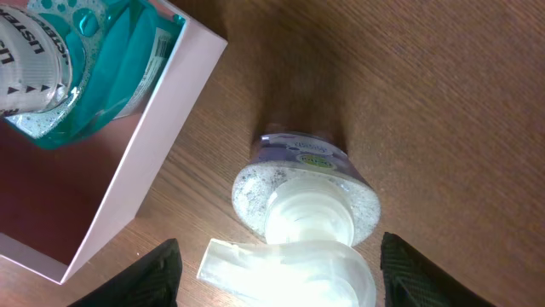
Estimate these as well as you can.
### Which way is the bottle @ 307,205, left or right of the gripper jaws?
Right, no doubt.

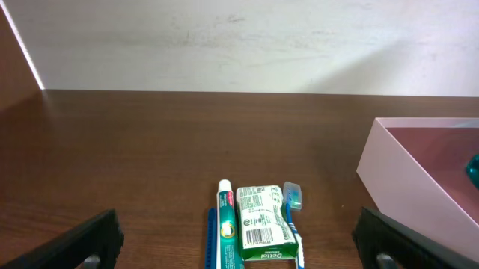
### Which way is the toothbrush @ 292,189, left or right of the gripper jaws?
Right, no doubt.

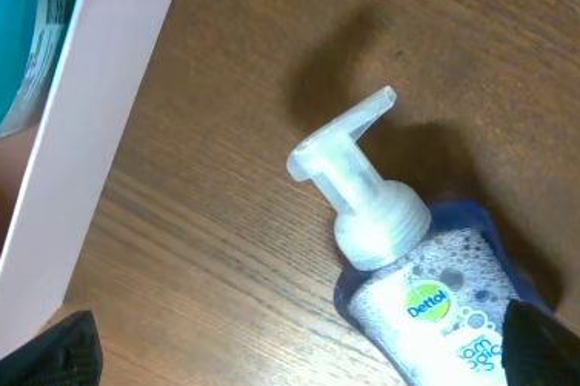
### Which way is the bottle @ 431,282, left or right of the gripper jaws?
Right, no doubt.

